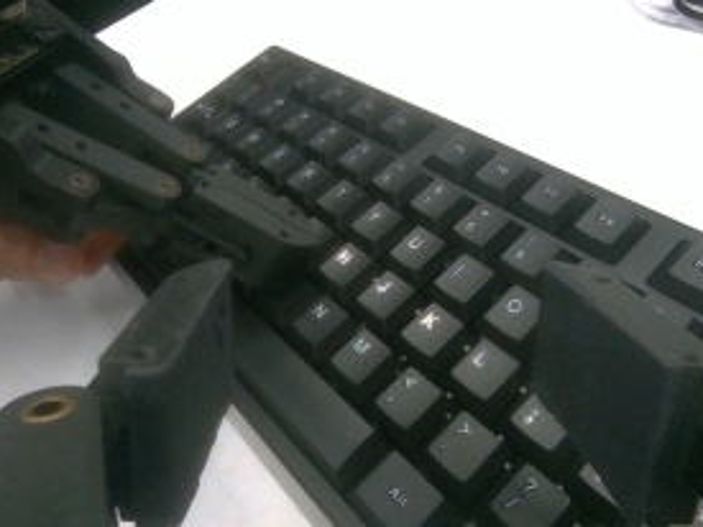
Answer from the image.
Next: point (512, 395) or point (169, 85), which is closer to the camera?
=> Point (512, 395).
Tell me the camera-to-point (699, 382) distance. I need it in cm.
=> Approximately 6.6 cm.
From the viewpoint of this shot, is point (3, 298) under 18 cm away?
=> No.
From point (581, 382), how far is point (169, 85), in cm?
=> Approximately 29.8 cm.
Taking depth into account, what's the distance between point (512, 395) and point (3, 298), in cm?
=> Approximately 21.5 cm.
